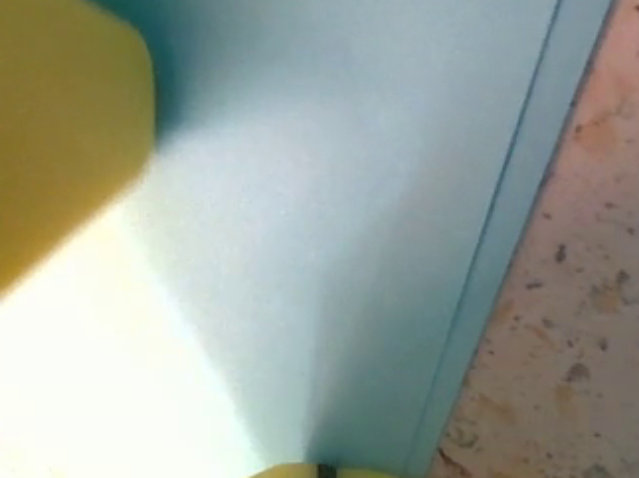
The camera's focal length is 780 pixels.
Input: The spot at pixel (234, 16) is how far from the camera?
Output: Around 0.079 metres
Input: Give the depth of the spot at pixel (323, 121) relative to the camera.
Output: Around 0.079 metres
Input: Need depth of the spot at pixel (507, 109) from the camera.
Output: Around 0.072 metres
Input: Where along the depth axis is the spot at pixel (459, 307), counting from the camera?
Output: Around 0.080 metres
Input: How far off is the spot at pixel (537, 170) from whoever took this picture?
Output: Around 0.073 metres
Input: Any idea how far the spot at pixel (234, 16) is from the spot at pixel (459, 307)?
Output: Around 0.038 metres
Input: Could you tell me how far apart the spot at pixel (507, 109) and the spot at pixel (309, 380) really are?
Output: Around 0.038 metres
